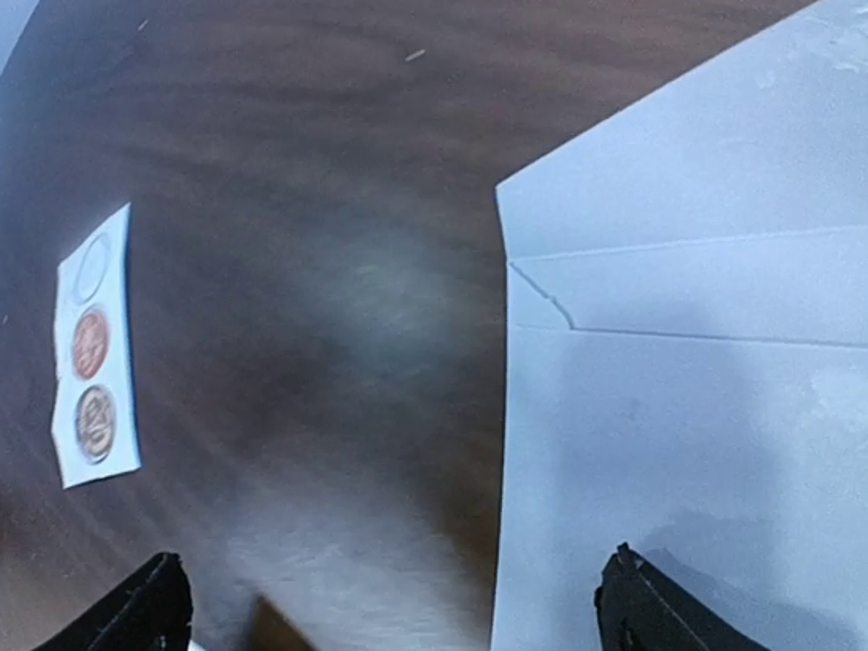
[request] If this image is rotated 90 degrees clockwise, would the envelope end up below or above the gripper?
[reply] Below
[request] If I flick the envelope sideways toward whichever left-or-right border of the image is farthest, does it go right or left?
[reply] Left
